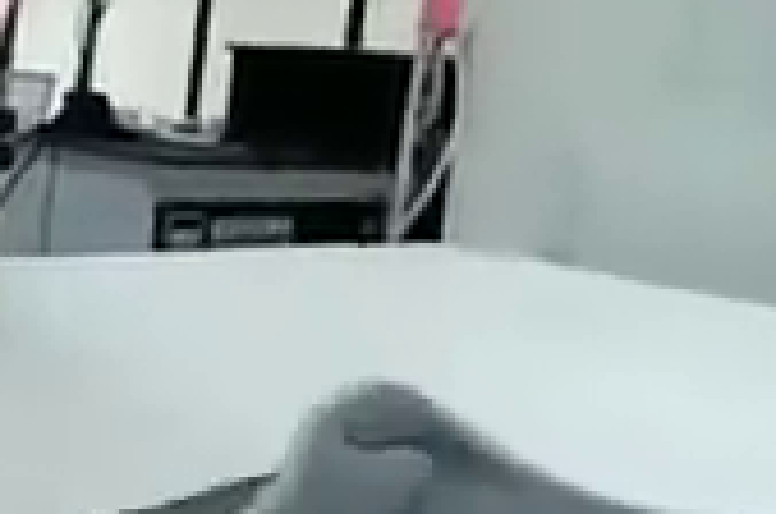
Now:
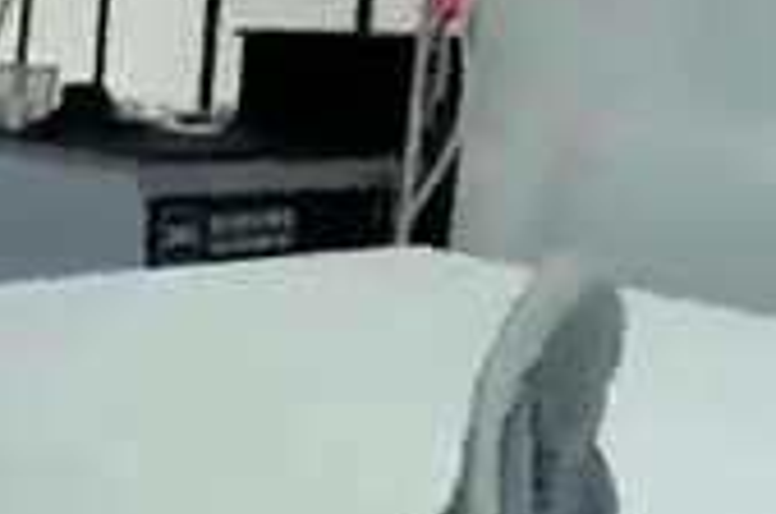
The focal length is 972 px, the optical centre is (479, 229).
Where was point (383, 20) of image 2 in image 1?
[374, 39]
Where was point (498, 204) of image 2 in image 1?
[489, 218]
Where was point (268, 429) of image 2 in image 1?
[379, 366]
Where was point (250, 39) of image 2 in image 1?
[240, 53]
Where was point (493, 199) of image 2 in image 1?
[484, 214]
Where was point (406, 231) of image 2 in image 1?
[398, 242]
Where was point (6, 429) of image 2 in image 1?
[153, 359]
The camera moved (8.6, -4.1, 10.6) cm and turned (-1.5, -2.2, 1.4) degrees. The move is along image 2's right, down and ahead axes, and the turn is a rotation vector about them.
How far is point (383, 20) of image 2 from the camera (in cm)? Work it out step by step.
In image 1: (374, 39)
Lens distortion: small
With the camera's turn undone = (374, 39) rotated by (1.5, 2.2, -1.4) degrees = (406, 15)
Parallax in x = 406 − 383 = 23 px
Pixels from centre = 406 − 479 = -73 px
Depth = (focal length × move right − pixels from centre × move ahead) / parallax = (972 × 8.6 − (-73) × 10.6) / 23 = (8359.2 − (-773.8)) / 23 = 9133 / 23 = 397.1 cm
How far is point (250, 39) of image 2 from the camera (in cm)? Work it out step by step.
In image 1: (240, 53)
Lens distortion: too large to triangulate
Depth ≈ 386.7 cm
